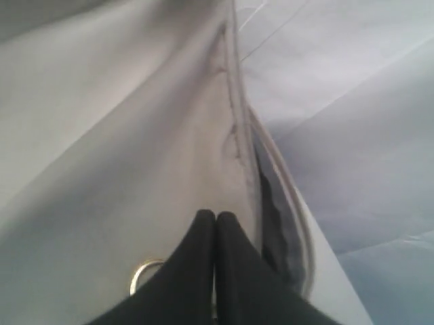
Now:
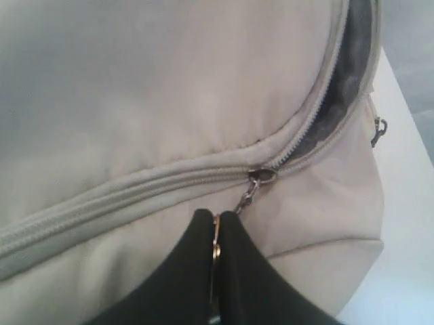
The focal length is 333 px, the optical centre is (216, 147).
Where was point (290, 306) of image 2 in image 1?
on the gripper
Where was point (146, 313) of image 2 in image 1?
on the gripper
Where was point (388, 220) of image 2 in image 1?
out of view
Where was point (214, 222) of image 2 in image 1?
on the gripper
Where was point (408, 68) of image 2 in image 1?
[326, 216]
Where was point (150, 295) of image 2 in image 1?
on the gripper
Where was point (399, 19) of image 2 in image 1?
[311, 176]
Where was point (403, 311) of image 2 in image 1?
out of view
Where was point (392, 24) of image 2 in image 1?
[307, 179]
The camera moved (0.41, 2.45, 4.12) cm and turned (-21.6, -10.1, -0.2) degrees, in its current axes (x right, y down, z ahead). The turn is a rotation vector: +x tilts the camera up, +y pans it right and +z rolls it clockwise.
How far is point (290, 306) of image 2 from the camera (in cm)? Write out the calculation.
Match in image 1: it moves with the camera, so can't triangulate
Depth by eye: about 6.6 cm
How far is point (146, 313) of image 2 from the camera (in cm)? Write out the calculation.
Match in image 1: it moves with the camera, so can't triangulate
Depth by eye: about 6.1 cm
